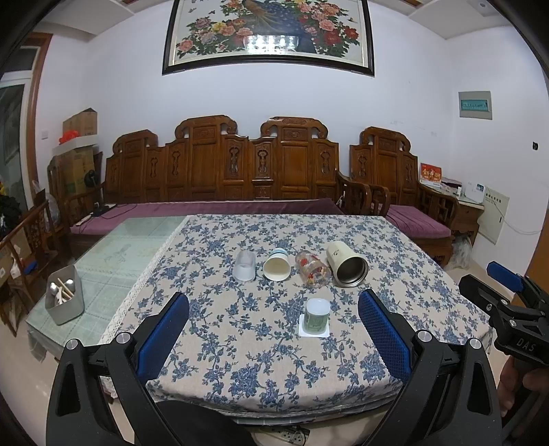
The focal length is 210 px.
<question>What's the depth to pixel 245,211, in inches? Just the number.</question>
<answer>54.0</answer>
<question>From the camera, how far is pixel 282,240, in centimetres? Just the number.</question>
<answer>75.7</answer>
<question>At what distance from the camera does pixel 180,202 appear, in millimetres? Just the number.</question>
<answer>1561</answer>
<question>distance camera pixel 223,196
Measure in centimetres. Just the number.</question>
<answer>160.8</answer>
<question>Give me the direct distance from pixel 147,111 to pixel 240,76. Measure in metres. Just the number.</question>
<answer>0.886</answer>
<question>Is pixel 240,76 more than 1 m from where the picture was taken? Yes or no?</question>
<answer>Yes</answer>
